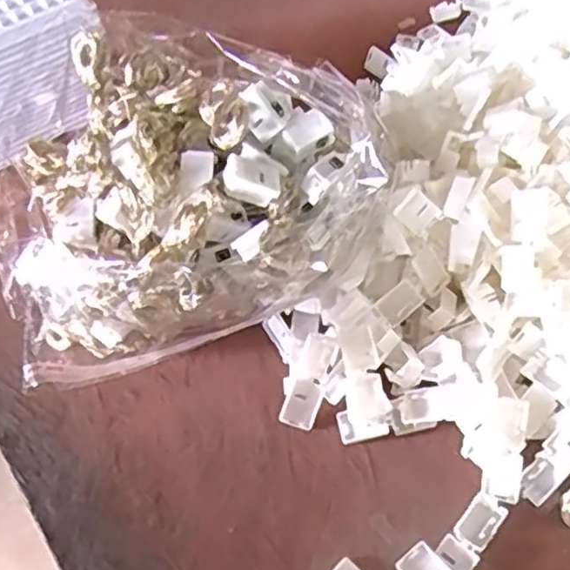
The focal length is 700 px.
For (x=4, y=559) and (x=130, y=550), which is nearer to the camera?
(x=130, y=550)

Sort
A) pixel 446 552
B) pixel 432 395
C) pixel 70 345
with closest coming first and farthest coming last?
pixel 446 552 → pixel 432 395 → pixel 70 345

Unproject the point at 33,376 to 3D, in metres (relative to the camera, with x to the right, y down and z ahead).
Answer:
(-0.124, 0.045, 0.344)

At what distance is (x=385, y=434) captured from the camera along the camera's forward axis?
399 millimetres

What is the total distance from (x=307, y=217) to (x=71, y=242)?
0.421ft

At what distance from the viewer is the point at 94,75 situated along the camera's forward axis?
1.252 ft

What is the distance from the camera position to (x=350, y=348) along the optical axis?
0.404 meters

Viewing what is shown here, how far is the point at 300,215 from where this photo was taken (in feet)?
1.235

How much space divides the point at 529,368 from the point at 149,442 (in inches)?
8.71

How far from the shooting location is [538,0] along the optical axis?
1.931 ft

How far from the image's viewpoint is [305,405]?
1.328 feet

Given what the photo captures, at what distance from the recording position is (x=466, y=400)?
37.9 centimetres

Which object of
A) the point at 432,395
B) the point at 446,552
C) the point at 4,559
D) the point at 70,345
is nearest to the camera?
the point at 446,552

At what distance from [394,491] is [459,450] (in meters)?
0.045

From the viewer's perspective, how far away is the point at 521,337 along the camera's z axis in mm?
388

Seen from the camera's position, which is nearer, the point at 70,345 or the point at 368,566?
the point at 368,566

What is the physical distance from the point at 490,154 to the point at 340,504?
216mm

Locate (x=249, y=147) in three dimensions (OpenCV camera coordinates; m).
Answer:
(-0.019, -0.071, 0.366)

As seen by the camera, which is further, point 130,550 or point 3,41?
point 3,41

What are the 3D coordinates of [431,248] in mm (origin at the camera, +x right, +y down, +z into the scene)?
(87, -21, 413)

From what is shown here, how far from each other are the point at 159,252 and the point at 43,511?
0.166 meters

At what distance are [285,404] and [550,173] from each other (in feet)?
0.657

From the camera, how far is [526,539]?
0.363 m
